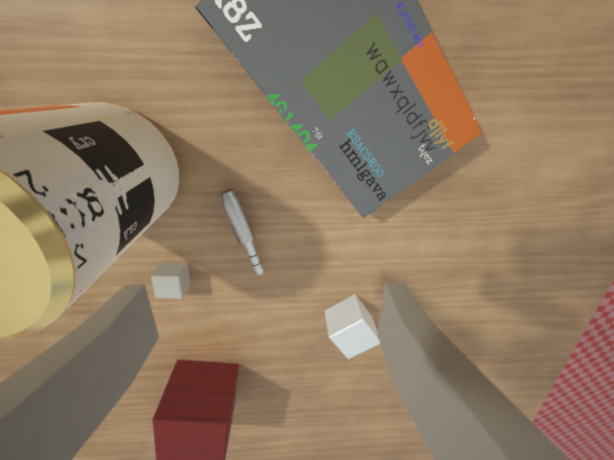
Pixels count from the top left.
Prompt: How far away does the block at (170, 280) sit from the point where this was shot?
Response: 7.9 inches

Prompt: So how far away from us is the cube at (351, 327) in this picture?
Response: 8.5 inches

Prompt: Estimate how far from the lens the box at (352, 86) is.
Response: 5.9 inches

